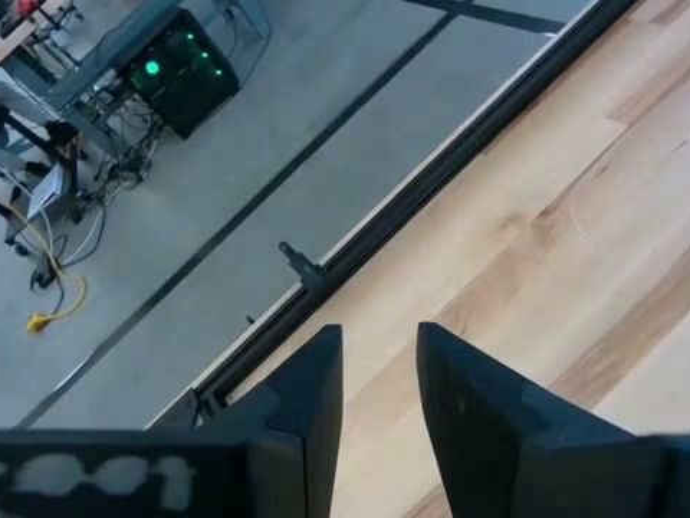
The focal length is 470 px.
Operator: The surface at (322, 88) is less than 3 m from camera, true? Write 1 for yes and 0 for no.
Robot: 1
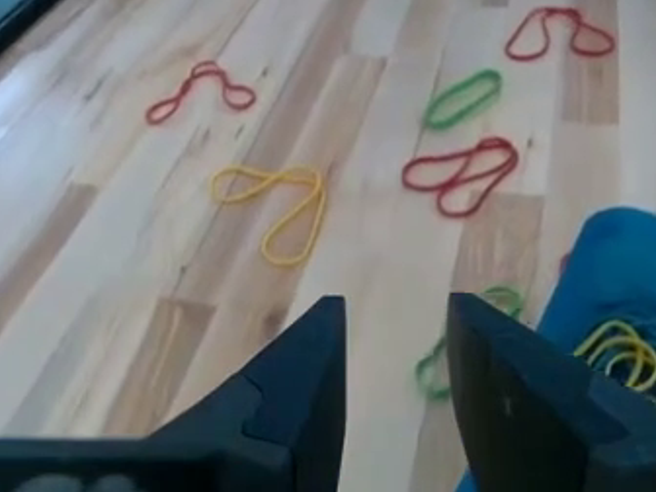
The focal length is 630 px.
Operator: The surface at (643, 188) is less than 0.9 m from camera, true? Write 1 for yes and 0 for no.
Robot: 1
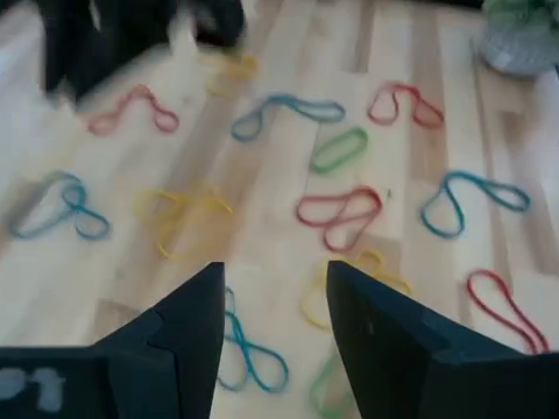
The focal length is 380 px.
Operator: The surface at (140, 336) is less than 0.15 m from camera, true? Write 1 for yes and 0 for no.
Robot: 1
